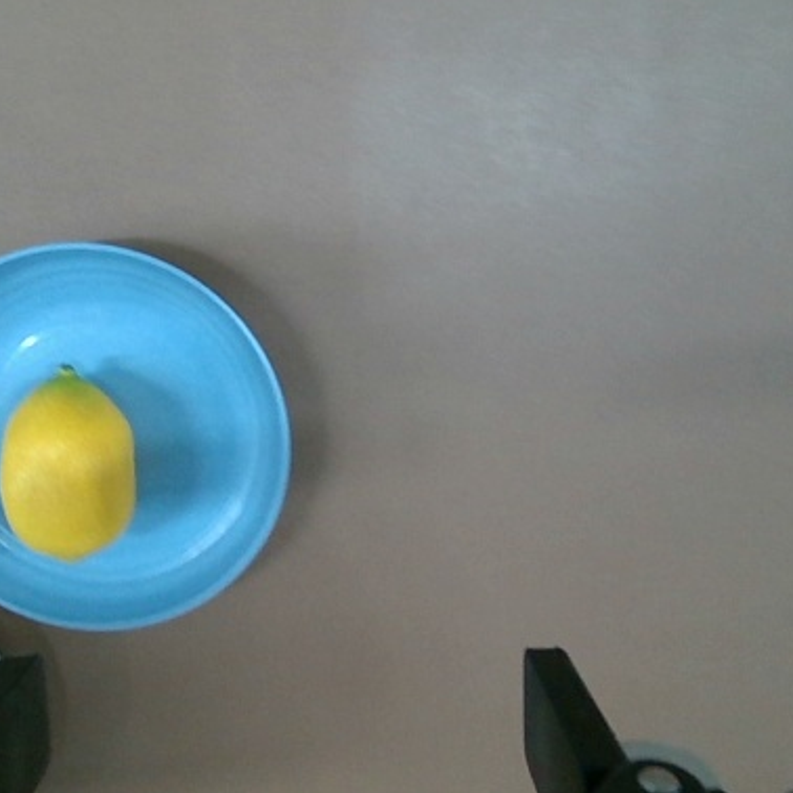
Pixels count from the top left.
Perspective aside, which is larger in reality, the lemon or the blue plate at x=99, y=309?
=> the blue plate
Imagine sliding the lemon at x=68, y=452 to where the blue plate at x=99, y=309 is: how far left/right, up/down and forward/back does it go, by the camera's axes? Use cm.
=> right: 0.0 cm / up: 6.6 cm / forward: 4.6 cm
